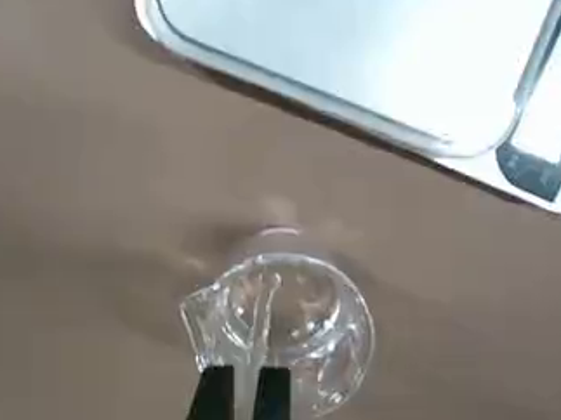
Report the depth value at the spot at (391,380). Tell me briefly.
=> In this image, the depth of the spot at (391,380) is roughly 29.9 cm.
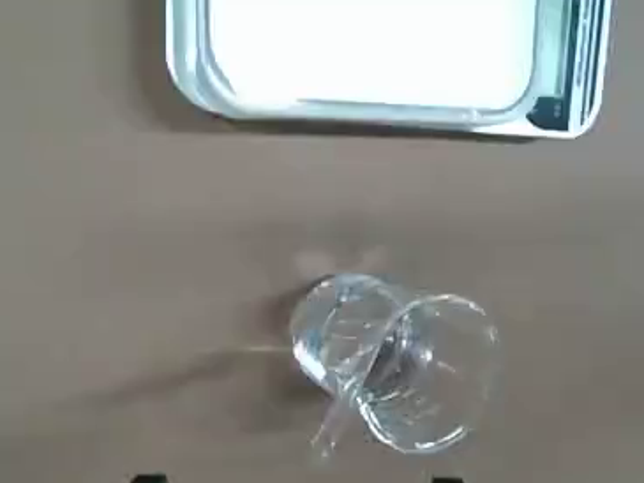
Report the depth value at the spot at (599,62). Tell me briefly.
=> In this image, the depth of the spot at (599,62) is roughly 32.0 cm.
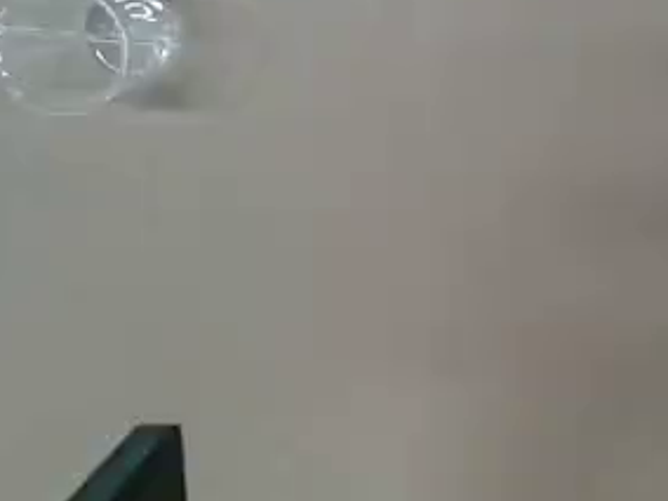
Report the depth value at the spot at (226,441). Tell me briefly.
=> In this image, the depth of the spot at (226,441) is roughly 72.0 cm.
